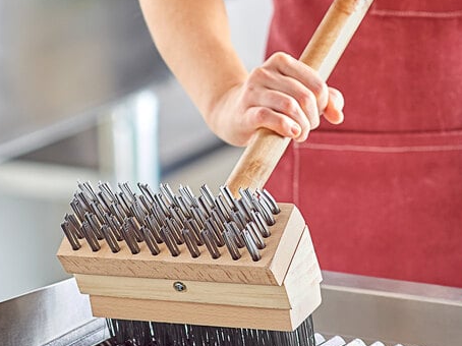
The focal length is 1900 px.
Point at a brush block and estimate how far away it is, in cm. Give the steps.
Position in the image: (206, 281)
Edges: (77, 283), (320, 279)
Size in pixels = √((320 − 77)² + (283 − 279)²) = 243 px
Physical size ≈ 20.8 cm
Depth = focal length × physical size ÷ size in pixels = 1900 × 20.8 ÷ 243 = 162.6 cm
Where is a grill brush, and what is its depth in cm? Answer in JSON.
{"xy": [225, 233], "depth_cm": 159.7}
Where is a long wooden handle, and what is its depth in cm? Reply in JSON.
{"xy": [337, 27], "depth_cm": 184.7}
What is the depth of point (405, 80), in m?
2.125
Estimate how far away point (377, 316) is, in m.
1.776
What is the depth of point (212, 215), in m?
1.626
